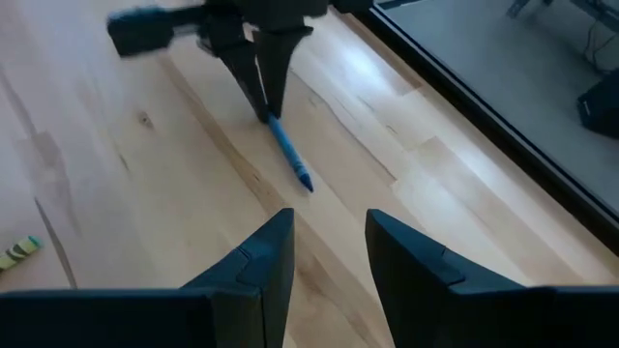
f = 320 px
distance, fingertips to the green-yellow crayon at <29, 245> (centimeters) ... 19.5
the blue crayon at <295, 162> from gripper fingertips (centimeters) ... 15.0
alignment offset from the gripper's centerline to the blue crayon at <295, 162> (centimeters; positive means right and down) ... [-2.2, 2.6]
